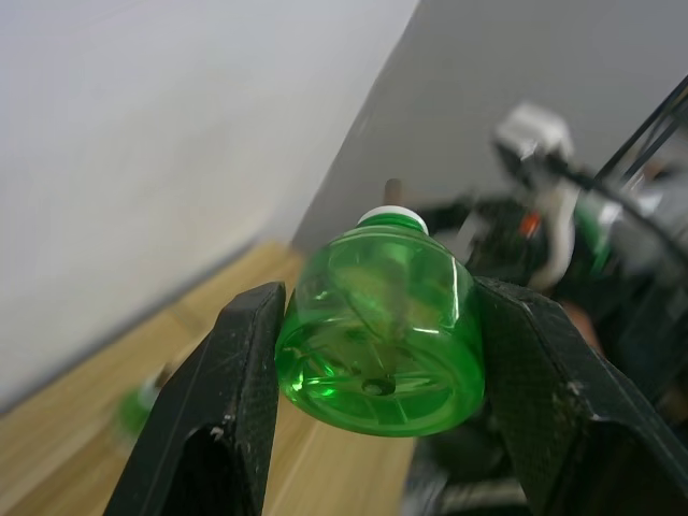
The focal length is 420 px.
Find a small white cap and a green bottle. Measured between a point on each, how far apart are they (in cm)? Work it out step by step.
Small white cap: at (402, 210), depth ≈ 12.2 cm
Green bottle: at (378, 354), depth ≈ 8.1 cm
Difference in the image plane ≈ 3.4 cm
Depth difference = 12.2 - 8.1 = 4.1 cm
Distance = √(difference in the image plane² + depth difference²) = √(3.4² + 4.1²) = 5.3 cm
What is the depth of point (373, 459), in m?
0.430
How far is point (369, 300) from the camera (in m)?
0.080
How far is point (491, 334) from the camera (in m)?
0.084
